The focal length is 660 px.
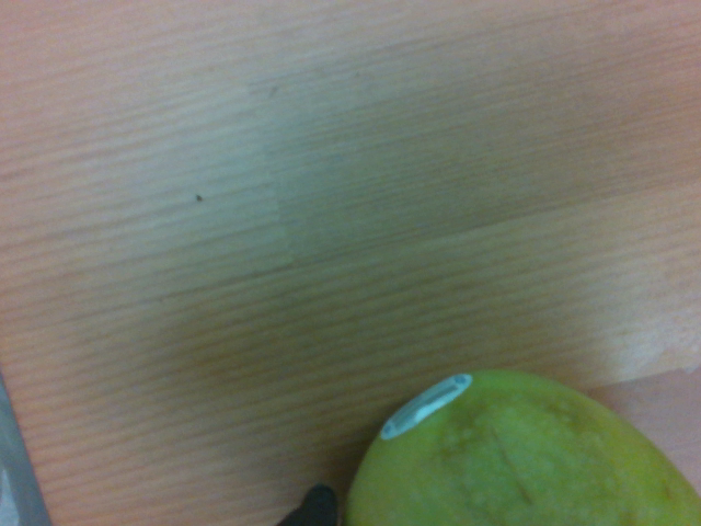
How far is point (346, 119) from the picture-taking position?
155 millimetres

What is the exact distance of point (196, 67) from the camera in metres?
0.15

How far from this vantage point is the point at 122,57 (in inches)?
5.98

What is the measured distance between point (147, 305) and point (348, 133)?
0.06 metres

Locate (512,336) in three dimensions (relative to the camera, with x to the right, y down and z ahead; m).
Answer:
(0.039, 0.020, 0.163)

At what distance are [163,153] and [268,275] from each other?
0.122 ft

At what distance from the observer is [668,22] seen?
0.509 ft

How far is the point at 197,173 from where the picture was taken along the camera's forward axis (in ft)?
0.51

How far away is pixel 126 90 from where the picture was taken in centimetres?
15.3

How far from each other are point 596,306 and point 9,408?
14.3cm

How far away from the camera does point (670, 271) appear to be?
161mm

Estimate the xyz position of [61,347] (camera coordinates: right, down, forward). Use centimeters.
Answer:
(-6.9, 2.2, 15.8)

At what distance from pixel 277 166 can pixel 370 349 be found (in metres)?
0.05

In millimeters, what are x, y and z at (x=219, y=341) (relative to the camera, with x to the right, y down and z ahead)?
(-32, 20, 160)

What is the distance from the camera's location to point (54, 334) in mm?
158

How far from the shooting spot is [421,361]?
16.3 centimetres

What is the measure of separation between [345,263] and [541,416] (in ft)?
0.20

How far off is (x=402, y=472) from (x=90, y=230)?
0.295 feet
